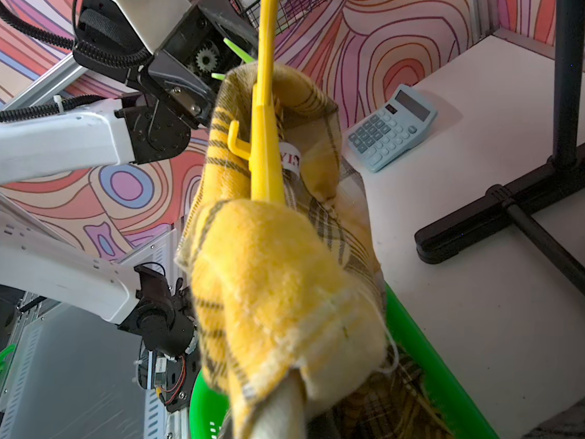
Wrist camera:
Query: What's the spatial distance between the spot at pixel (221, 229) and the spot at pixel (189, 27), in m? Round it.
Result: 0.25 m.
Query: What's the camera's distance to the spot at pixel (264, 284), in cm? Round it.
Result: 8 cm.
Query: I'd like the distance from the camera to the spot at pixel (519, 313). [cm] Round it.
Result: 40 cm.
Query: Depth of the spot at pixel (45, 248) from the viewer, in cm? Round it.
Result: 40 cm.
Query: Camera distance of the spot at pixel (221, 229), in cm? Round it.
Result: 9 cm.
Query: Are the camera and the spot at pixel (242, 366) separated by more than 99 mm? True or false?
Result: False.
